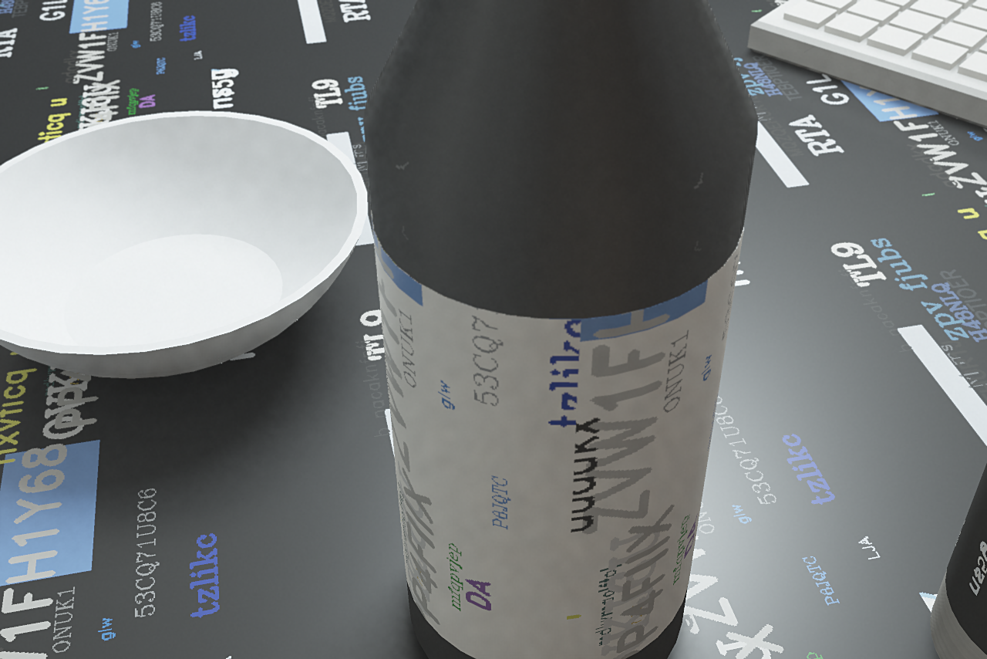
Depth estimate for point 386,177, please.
7.0 inches

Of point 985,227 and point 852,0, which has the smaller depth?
point 985,227

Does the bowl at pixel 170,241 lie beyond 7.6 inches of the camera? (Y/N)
Y

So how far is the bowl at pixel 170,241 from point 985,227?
10.8 inches

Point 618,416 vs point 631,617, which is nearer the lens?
point 618,416

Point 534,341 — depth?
7.1 inches

